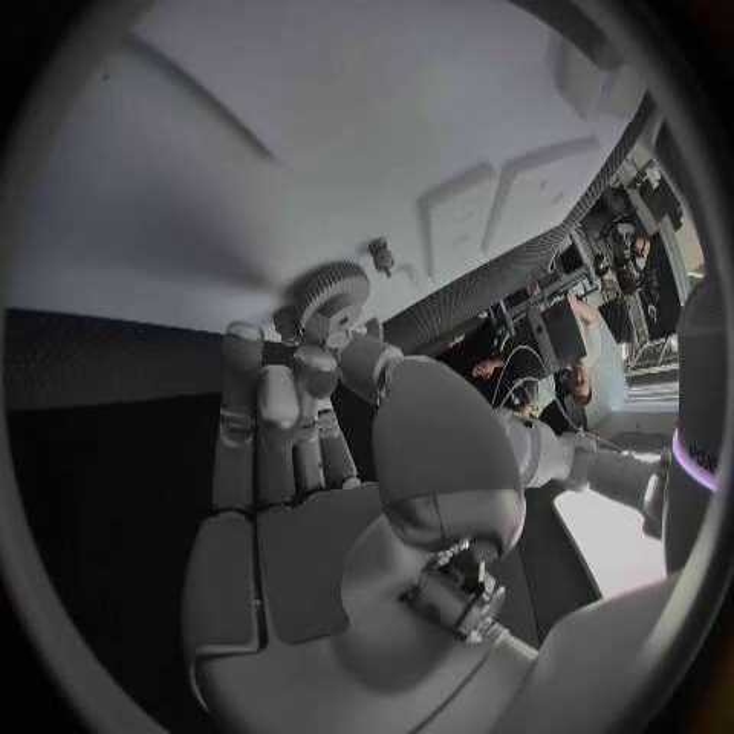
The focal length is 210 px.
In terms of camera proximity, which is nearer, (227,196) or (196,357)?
(227,196)

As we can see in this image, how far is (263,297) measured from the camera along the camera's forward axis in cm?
12.9

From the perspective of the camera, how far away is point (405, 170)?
0.084 m

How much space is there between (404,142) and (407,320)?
0.943ft

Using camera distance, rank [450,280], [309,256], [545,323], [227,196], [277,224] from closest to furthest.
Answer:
[227,196]
[277,224]
[309,256]
[450,280]
[545,323]

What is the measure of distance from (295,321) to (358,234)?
0.070 metres

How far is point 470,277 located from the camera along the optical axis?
274 mm

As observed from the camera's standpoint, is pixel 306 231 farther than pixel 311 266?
No

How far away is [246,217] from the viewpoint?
0.241 ft

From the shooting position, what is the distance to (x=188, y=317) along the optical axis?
0.103 m

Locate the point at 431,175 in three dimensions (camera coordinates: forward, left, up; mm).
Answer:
(90, -38, 83)

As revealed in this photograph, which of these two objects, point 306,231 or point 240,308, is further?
point 240,308

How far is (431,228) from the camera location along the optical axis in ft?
0.406

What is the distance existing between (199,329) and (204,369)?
0.076 meters

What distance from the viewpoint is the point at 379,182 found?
0.284ft

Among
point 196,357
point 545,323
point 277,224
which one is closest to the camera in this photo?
point 277,224

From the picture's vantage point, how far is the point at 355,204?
9.4cm

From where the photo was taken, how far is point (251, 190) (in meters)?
0.064

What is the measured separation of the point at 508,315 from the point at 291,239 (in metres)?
1.315

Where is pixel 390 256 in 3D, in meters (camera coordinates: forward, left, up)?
(0.127, -0.020, 0.057)

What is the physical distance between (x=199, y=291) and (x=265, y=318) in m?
0.063

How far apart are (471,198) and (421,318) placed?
0.279 meters

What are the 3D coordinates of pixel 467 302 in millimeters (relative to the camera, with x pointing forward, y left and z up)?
(414, -235, 113)
